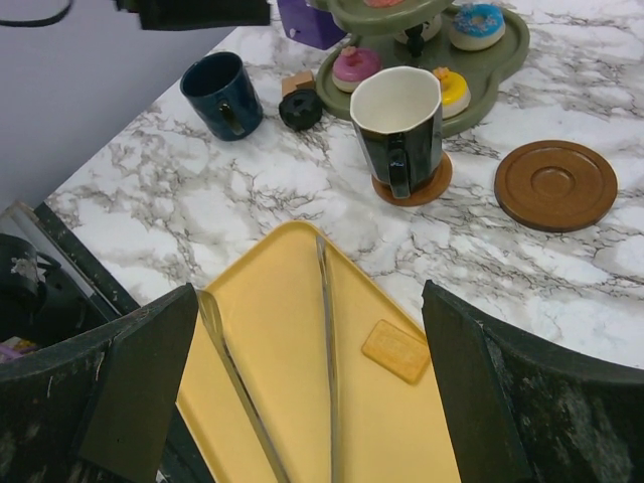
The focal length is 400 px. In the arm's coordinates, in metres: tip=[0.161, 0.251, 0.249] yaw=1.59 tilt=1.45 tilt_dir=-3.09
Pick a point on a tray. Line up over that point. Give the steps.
Tray: at (394, 435)
Going straight down, the gripper lands at: (391, 408)
Gap right in the picture ≈ 0.001 m
Gap up in the picture ≈ -0.021 m
Picture right, in the arm's axes = (cos(yaw), sin(yaw)) = (cos(1.59), sin(1.59)) = (-0.019, 1.000)
Picture up, in the arm's axes = (-sin(yaw), cos(yaw)) = (-1.000, -0.019)
Move = gap right × picture right + gap up × picture up = 0.001 × (-0.019, 1.000) + (-0.021) × (-1.000, -0.019) = (0.021, 0.001) m
New position = tip + move = (0.161, 0.251) + (0.021, 0.001) = (0.182, 0.252) m
Length of the move = √(0.021² + 0.001²) = 0.021 m
Lined up already (within 0.02 m)? 0.021 ≥ 0.02, so no
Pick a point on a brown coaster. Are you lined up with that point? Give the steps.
Brown coaster: at (553, 185)
Going straight down, the gripper lands at: (391, 408)
Gap right in the picture ≈ 0.186 m
Gap up in the picture ≈ 0.198 m
Picture right, in the arm's axes = (cos(yaw), sin(yaw)) = (cos(1.59), sin(1.59)) = (-0.019, 1.000)
Picture up, in the arm's axes = (-sin(yaw), cos(yaw)) = (-1.000, -0.019)
Move = gap right × picture right + gap up × picture up = 0.186 × (-0.019, 1.000) + 0.198 × (-1.000, -0.019) = (-0.202, 0.182) m
New position = tip + move = (0.161, 0.251) + (-0.202, 0.182) = (-0.041, 0.433) m
Length of the move = √((-0.202)² + 0.182²) = 0.272 m
Lined up (within 0.02 m)? 0.272 ≥ 0.02, so no
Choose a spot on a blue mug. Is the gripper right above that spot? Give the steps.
Blue mug: at (222, 111)
Going straight down, the gripper lands at: (391, 408)
Gap right in the picture ≈ -0.171 m
Gap up in the picture ≈ 0.355 m
Picture right, in the arm's axes = (cos(yaw), sin(yaw)) = (cos(1.59), sin(1.59)) = (-0.019, 1.000)
Picture up, in the arm's axes = (-sin(yaw), cos(yaw)) = (-1.000, -0.019)
Move = gap right × picture right + gap up × picture up = -0.171 × (-0.019, 1.000) + 0.355 × (-1.000, -0.019) = (-0.352, -0.178) m
New position = tip + move = (0.161, 0.251) + (-0.352, -0.178) = (-0.191, 0.073) m
Length of the move = √((-0.352)² + (-0.178)²) = 0.394 m
Lined up (within 0.02 m)? 0.394 ≥ 0.02, so no
